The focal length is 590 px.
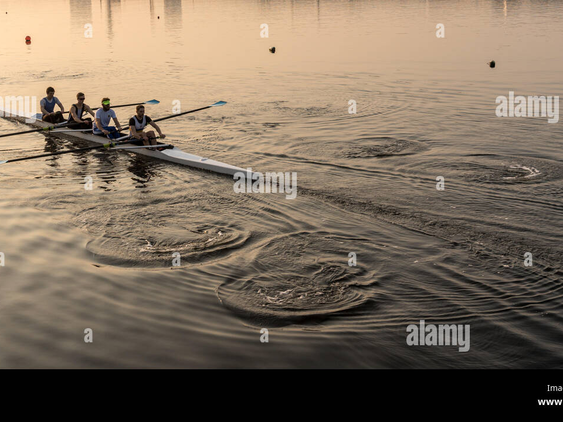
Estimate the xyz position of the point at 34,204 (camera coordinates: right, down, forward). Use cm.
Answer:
(-608, -17, 1430)

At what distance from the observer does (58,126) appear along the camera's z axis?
21.4 m

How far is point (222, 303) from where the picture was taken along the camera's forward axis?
9.56 meters

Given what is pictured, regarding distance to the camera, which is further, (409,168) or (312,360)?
(409,168)

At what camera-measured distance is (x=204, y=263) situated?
10917 millimetres

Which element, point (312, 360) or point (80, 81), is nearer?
point (312, 360)

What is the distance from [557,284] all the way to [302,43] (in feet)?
138

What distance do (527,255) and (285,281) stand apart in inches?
176

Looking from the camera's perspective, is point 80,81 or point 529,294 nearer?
point 529,294

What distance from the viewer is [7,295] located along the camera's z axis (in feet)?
32.2

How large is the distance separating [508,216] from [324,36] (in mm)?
43601

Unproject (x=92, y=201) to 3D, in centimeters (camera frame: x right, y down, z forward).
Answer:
(-468, -24, 1448)

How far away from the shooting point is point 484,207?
13.3 metres

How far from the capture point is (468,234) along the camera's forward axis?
469 inches

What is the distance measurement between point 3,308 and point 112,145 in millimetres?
9806

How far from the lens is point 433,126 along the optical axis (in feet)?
70.1

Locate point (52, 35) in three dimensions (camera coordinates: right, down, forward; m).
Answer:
(-24.57, -18.84, 62.46)

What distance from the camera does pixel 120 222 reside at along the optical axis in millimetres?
12991

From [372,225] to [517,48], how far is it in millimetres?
33759

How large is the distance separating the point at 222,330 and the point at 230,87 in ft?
79.3

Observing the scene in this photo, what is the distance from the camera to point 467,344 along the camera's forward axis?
8318 millimetres

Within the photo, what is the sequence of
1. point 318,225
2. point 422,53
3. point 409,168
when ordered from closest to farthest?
1. point 318,225
2. point 409,168
3. point 422,53
